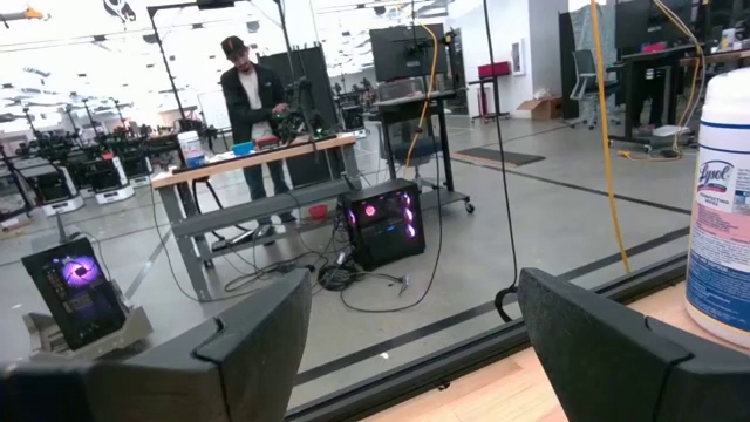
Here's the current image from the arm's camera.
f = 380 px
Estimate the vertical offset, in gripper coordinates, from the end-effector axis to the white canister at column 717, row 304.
The gripper should go 9.8 cm down.
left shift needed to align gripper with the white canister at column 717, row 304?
no
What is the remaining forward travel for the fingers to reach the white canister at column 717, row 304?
I'd say 13.8 cm.
